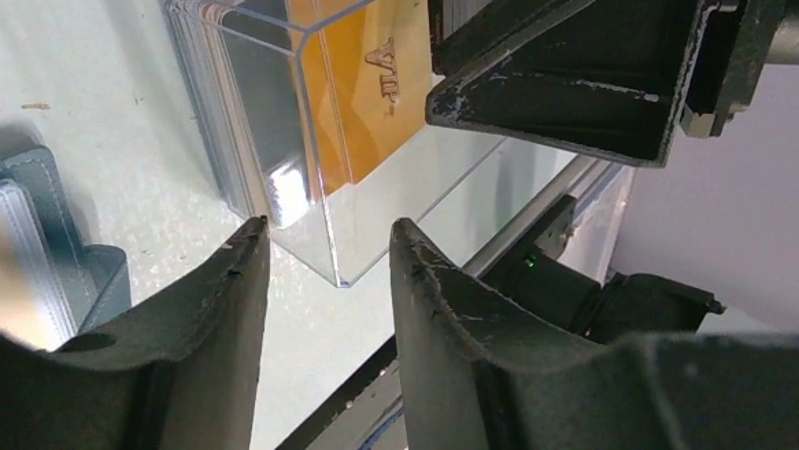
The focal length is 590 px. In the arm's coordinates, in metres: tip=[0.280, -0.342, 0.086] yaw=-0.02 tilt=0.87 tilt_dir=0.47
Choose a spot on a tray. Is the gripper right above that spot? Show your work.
Tray: pixel (354, 225)
Spot straight below the gripper: (160, 137)
Offset right in the image ≈ 0.099 m
Offset up in the image ≈ -0.088 m
Image right, in the arm's axes = (cos(yaw), sin(yaw)) = (cos(-0.02), sin(-0.02)) = (1.000, -0.020)
Image up, in the arm's axes = (-sin(yaw), cos(yaw)) = (0.020, 1.000)
Move = offset right × image right + offset up × image up = 0.099 × (1.000, -0.020) + (-0.088) × (0.020, 1.000) = (0.097, -0.090) m
New position = tip + move = (0.280, -0.342) + (0.097, -0.090) = (0.377, -0.432) m
Length of the move = √(0.097² + (-0.090)²) = 0.132 m
Lined up (within 0.02 m)? 0.132 ≥ 0.02, so no
